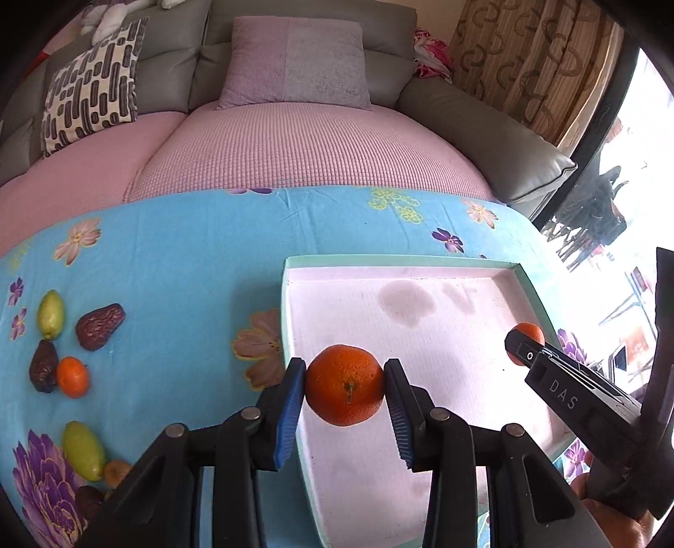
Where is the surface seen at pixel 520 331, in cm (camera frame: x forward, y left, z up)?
(16.4, -13.7, -2.7)

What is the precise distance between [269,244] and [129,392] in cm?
19.4

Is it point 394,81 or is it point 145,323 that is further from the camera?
point 394,81

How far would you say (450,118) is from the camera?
0.57 m

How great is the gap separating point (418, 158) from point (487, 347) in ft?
1.26

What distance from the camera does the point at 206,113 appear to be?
0.46m

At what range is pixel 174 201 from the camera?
0.846 ft

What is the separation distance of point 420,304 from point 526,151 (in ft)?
1.81

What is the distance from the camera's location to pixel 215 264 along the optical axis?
22.4cm

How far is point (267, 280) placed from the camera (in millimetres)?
228

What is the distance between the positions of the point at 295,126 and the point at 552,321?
0.55 meters

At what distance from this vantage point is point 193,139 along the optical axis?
363 mm

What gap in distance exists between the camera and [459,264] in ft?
0.86

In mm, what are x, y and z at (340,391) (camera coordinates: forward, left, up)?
(106, 1, -41)

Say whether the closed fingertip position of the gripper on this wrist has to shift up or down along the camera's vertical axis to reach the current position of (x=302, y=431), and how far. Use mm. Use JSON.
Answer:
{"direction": "down", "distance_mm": 58}

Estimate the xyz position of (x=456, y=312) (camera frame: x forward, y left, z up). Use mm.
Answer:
(251, -120, -16)

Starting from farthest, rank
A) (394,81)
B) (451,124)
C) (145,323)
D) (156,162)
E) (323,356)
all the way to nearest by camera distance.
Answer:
(394,81)
(451,124)
(156,162)
(145,323)
(323,356)

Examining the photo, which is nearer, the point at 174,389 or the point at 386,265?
the point at 174,389

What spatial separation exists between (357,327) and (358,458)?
107 mm

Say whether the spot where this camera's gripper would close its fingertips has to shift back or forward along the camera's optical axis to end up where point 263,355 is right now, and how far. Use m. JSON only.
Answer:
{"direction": "forward", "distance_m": 0.059}

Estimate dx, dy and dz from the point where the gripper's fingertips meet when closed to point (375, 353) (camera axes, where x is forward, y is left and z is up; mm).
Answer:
(77, -28, -11)

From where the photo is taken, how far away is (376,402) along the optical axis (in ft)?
0.36

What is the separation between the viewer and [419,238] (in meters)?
0.31

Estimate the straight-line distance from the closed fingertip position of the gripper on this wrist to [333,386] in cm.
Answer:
2.4

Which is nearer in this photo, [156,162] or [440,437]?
[440,437]

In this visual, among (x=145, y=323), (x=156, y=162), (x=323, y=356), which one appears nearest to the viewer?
(x=323, y=356)

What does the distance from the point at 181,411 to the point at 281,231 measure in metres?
0.20
